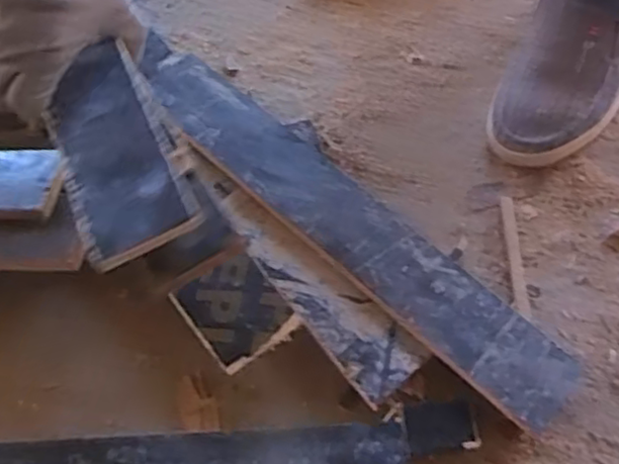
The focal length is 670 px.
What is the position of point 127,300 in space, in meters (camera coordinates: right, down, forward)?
(-0.139, 0.051, 0.554)

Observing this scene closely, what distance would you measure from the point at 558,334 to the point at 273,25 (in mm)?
396

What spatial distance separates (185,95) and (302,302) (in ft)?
0.693

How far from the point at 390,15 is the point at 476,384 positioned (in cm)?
36.8

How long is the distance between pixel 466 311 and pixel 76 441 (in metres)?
0.287

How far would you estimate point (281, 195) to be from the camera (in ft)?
1.742

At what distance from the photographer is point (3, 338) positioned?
55.2cm

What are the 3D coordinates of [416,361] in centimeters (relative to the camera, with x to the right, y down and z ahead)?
(7.8, 9.1, 48.7)

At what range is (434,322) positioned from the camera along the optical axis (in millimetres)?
488

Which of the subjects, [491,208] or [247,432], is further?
[491,208]

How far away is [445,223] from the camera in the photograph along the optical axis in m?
0.556

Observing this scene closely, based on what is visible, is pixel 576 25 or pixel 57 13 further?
pixel 576 25

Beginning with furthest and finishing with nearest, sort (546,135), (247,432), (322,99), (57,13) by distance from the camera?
1. (322,99)
2. (546,135)
3. (247,432)
4. (57,13)

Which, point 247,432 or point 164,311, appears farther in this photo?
point 164,311

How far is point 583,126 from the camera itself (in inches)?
21.31

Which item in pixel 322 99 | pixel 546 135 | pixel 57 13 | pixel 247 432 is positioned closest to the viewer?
pixel 57 13

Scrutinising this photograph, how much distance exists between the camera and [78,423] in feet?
1.692

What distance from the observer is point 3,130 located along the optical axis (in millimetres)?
622

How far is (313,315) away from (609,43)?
1.125 feet

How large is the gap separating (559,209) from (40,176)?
42.0 cm

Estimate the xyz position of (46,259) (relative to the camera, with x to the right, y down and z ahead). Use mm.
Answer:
(-190, 17, 523)

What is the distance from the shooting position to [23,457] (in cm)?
50.6

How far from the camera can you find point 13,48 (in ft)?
1.443
